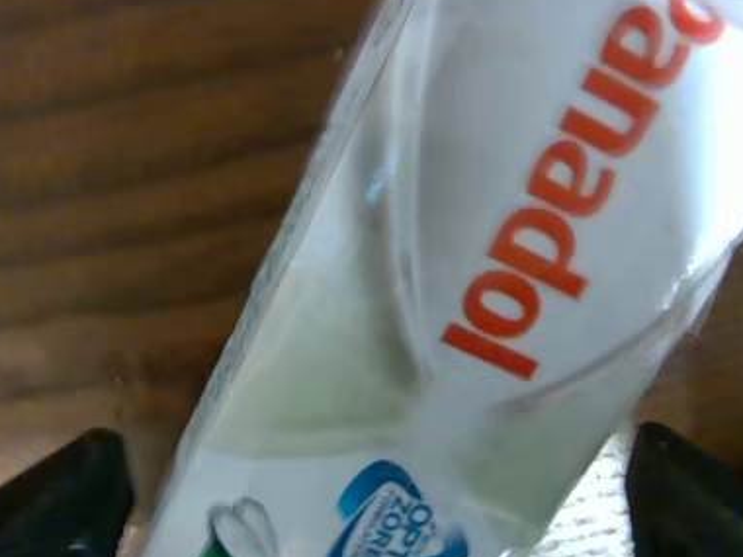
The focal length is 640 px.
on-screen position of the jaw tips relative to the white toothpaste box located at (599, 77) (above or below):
Below
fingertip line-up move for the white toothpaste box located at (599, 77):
Right: 2.5 cm, up: 5.8 cm
